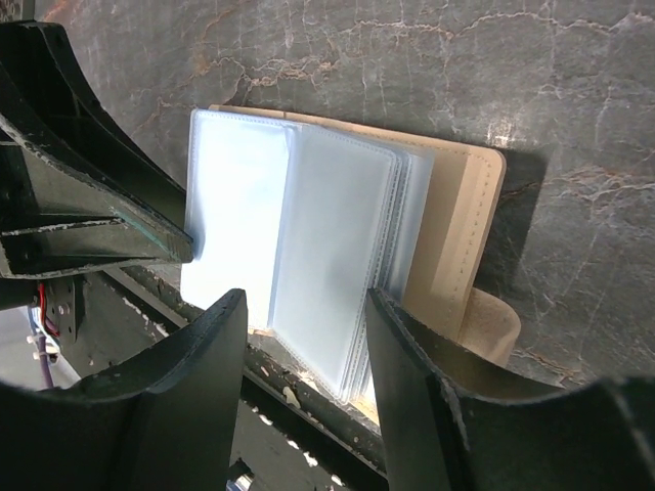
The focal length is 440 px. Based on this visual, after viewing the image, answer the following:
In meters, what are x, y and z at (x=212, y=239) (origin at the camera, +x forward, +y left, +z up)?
(0.205, 0.054, 0.003)

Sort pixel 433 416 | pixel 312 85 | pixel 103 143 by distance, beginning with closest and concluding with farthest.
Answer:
1. pixel 433 416
2. pixel 312 85
3. pixel 103 143

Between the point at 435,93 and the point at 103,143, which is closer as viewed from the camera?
the point at 435,93

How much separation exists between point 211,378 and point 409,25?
0.132 m

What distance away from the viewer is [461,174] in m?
0.138

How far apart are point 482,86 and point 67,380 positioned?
0.461 m

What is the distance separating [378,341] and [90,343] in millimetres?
339

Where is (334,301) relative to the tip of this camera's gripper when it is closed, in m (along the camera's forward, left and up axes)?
(0.013, -0.009, -0.003)

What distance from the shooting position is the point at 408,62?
6.11 inches

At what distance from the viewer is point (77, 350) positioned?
1.289 ft

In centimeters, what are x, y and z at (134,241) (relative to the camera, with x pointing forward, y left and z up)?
(20.1, 9.0, 0.2)

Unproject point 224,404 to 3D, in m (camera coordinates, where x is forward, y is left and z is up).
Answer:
(0.103, 0.024, -0.038)

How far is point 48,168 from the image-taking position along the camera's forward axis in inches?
7.03

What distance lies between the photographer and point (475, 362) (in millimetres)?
85

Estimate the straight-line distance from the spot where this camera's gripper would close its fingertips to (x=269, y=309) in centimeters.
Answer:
4.2

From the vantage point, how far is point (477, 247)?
139 millimetres

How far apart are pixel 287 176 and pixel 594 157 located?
0.100 metres

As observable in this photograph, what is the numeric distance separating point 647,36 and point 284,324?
0.147 metres

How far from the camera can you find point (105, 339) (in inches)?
13.83

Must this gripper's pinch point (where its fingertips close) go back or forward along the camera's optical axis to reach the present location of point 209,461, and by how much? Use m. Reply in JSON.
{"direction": "back", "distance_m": 0.061}

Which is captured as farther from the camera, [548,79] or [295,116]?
[295,116]

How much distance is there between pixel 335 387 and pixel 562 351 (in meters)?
0.078

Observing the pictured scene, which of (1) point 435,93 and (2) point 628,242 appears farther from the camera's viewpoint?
(1) point 435,93

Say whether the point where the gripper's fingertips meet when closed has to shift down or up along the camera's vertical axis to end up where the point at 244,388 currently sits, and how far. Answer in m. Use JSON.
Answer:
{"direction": "down", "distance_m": 0.063}

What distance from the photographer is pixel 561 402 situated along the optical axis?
0.040 meters

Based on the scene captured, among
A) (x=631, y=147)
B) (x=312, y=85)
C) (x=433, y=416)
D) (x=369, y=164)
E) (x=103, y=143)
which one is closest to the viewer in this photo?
(x=433, y=416)

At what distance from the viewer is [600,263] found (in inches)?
4.99
